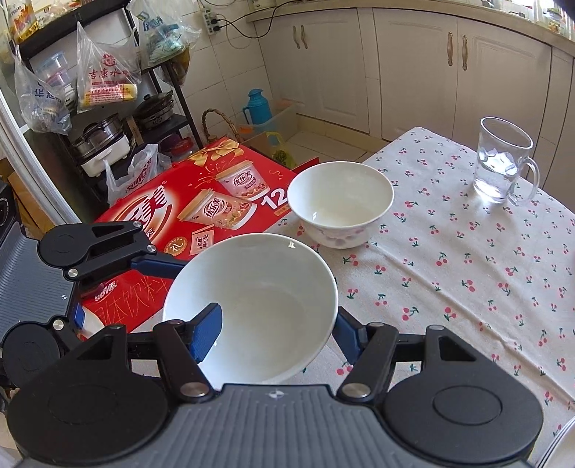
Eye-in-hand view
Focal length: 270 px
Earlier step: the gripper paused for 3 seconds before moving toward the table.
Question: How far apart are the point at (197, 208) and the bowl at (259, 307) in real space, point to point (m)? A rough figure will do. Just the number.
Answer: 0.32

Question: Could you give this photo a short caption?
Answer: A robot gripper reaches toward white bowls on a flower-patterned tabletop.

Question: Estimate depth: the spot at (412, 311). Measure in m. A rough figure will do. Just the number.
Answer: 0.23

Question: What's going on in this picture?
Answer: A dark gripper is positioned at a white bowl on a floral-covered table, with another bowl, a clear glass mug and a red printed sheet nearby, and kitchen cabinets behind.

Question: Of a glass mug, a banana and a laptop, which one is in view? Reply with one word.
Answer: Mug

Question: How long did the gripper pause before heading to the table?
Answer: 3 seconds

